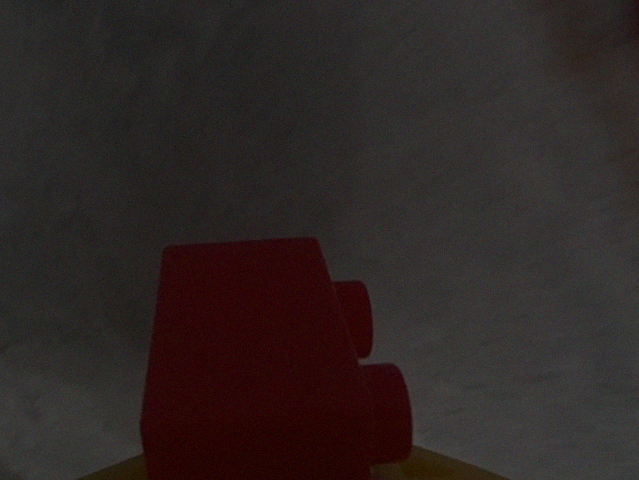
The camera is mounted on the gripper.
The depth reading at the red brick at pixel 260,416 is 53 millimetres.
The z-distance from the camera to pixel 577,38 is 111 millimetres.
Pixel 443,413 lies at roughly 131 millimetres from the camera.
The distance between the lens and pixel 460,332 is 125 millimetres.
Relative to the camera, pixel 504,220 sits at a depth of 119 millimetres.
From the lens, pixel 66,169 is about 98 millimetres away.
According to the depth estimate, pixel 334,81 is 103 millimetres from the camera.
